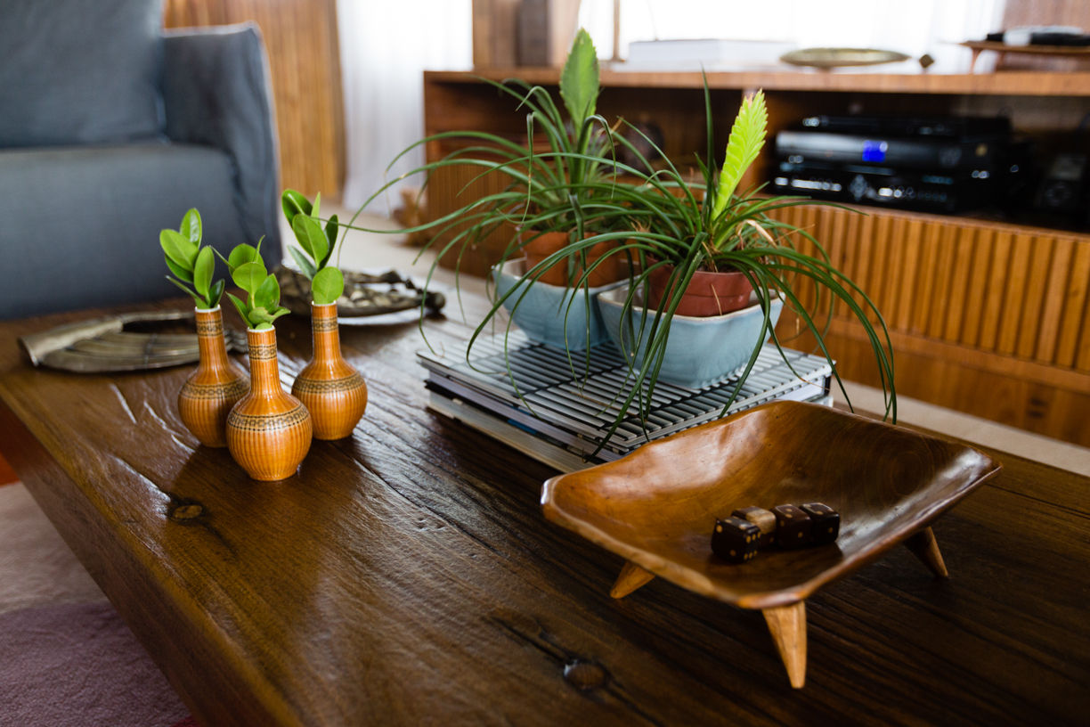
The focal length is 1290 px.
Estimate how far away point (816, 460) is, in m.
0.960
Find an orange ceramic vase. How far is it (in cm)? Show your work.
Position in the image: (267, 418)
Edges: (261, 330), (272, 479)
Size in pixels = √((272 − 261)² + (479 − 330)²) = 149 px
Real size ≈ 11.9 cm
Depth = focal length × real size ÷ size in pixels = 1290 × 11.9 ÷ 149 = 103.0 cm
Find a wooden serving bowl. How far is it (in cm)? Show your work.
Position in the image: (768, 477)
Edges: (545, 516), (996, 469)
Size in pixels = √((996 − 545)² + (516 − 469)²) = 453 px
Real size ≈ 31.9 cm
Depth = focal length × real size ÷ size in pixels = 1290 × 31.9 ÷ 453 = 90.8 cm
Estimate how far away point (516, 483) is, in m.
1.043
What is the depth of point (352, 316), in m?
1.477
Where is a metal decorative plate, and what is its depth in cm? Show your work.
Position in the image: (841, 57)
Edges: (779, 58), (908, 56)
Size in pixels = √((908 − 779)² + (58 − 56)²) = 129 px
Real size ≈ 21.7 cm
Depth = focal length × real size ÷ size in pixels = 1290 × 21.7 ÷ 129 = 217.0 cm
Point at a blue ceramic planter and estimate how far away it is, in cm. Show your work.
Position in the image: (690, 338)
Edges: (605, 327), (762, 342)
Size in pixels = √((762 − 605)² + (342 − 327)²) = 158 px
Real size ≈ 13.2 cm
Depth = focal length × real size ÷ size in pixels = 1290 × 13.2 ÷ 158 = 107.8 cm
